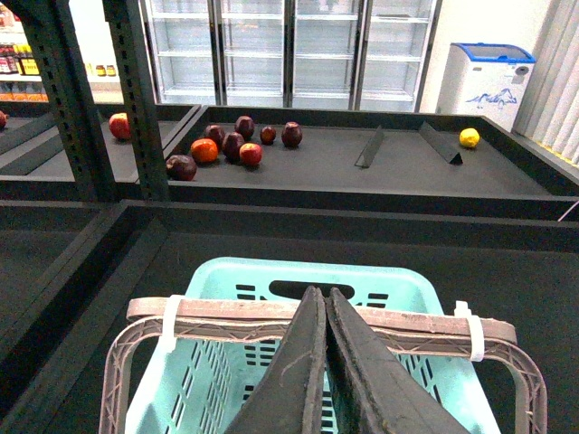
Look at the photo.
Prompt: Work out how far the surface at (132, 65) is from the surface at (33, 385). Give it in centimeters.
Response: I'd say 54.4 cm.

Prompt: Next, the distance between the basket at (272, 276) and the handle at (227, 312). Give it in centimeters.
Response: About 21.1 cm, straight-line.

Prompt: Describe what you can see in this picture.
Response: A mint-green basket with a pinkish handle sits in front of a dark display stand holding some red, orange and yellow produce, with empty white shelves behind glass-fronted doors in the background and dark gripper fingers reaching in from the bottom.

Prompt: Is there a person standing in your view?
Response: No, there is no person in view.

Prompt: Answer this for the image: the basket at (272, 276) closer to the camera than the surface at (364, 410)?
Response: No.

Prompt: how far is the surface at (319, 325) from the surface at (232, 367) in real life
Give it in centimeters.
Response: Roughly 45.7 cm.

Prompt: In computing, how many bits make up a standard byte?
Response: Eight bits

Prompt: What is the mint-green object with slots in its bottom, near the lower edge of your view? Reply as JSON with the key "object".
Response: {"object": "shopping basket"}

